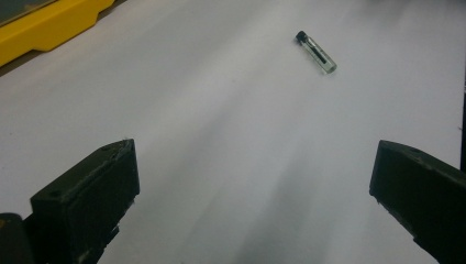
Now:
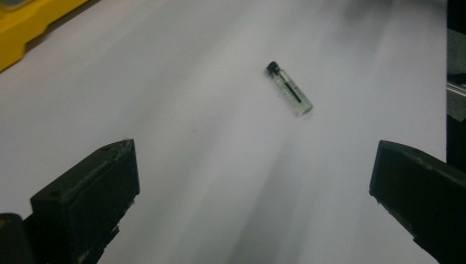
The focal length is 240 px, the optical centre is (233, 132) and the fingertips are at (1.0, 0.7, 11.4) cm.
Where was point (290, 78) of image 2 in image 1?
[317, 43]
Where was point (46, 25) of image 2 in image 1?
out of view
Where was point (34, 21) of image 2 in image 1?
out of view
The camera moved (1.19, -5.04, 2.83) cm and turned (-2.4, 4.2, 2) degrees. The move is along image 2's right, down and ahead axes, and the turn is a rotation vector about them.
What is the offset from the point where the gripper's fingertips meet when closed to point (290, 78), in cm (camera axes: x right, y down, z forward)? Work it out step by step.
Same point in image 1: (317, 43)
Lens distortion: small
With the camera's turn undone = (317, 43) rotated by (2.4, -4.2, -2) degrees = (296, 31)
Disparity in y = 31 - 78 = -47 px
Pixels from centre = 31 - 132 = -101 px
Depth = (focal length * move down - pixels from centre * move ahead) / disparity = (240 * (-5.04) - (-101) * 2.83) / (-47) = (-1209.6 - (-285.83)) / (-47) = -923.77 / (-47) = 19.7 cm
Right of the camera = (x - centre x) * depth / focal length = (290 - 233) * 19.7 / 240 = 4.7 cm
Down from the camera = (y - centre y) * depth / focal length = (78 - 132) * 19.7 / 240 = -4.4 cm
From the fingertips = (right, down, depth) - fingertips = (4.7, -4.4, 19.7) - (1.0, 0.7, 11.4) = (3.7, -5.1, 8.3) cm
Would closing now pinch that exact spot? no
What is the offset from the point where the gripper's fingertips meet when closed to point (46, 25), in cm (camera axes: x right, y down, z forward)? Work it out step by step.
Same point in image 1: out of view, so can't triangulate
Depth by eye ~ 19.3 cm
Right of the camera ~ -15.2 cm
Down from the camera ~ -8.7 cm
From the fingertips = (right, down, depth) - fingertips = (-15.2, -8.7, 19.3) - (1.0, 0.7, 11.4) = (-16.2, -9.4, 7.9) cm
Would closing now pinch that exact spot? no
